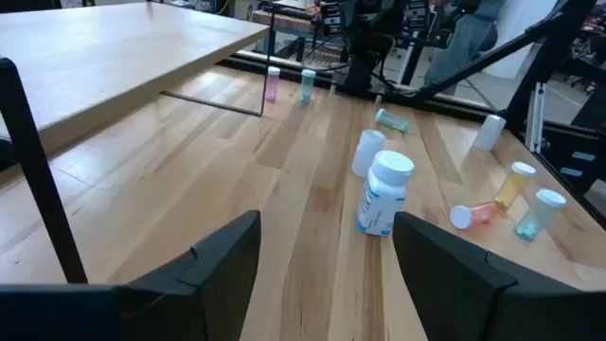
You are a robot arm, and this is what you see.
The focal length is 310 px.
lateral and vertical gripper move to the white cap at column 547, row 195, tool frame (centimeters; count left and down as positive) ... -27, 9
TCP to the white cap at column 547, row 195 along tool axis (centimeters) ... 22
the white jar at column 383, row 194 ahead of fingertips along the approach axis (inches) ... 7
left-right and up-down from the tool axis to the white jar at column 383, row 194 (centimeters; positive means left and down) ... -7, 7
